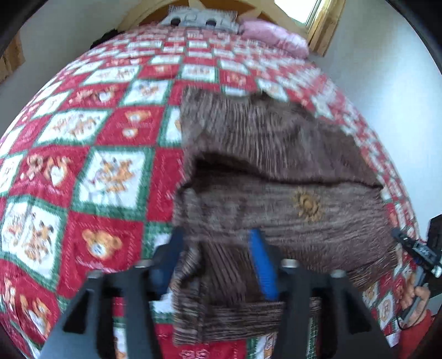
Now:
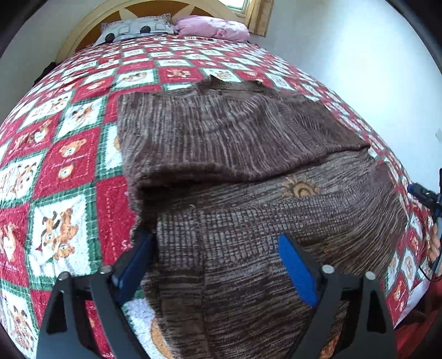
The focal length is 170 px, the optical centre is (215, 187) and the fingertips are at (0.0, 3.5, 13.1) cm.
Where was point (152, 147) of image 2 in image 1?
[206, 135]
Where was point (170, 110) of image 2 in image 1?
[225, 110]
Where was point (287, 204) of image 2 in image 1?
[291, 206]
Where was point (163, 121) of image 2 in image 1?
[217, 117]
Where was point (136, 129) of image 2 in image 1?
[196, 117]
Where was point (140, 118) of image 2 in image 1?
[200, 110]
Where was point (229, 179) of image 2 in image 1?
[255, 173]
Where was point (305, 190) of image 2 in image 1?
[309, 201]
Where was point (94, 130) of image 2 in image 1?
[159, 108]
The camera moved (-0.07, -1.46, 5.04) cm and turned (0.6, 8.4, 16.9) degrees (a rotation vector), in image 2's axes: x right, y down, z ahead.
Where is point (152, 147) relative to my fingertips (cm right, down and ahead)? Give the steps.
Same point in image 1: (206, 135)
Lens distortion: too large to triangulate
Depth ≈ 13.6 cm
Right of the camera ≈ -5.4 cm
Down from the camera ≈ -3.5 cm
From the fingertips = (right, down, depth) - fingertips = (-5.4, -3.5, 13.6) - (0.0, 3.5, 13.1) = (-5.4, -7.0, 0.5) cm
Between the fingers? no
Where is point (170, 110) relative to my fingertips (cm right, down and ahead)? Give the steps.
Same point in image 1: (225, 110)
Lens distortion: too large to triangulate
Depth ≈ 17.1 cm
Right of the camera ≈ -5.1 cm
Down from the camera ≈ -8.8 cm
From the fingertips = (right, down, depth) - fingertips = (-5.1, -8.8, 17.1) - (0.0, 3.5, 13.1) = (-5.1, -12.3, 4.0) cm
Between the fingers? no
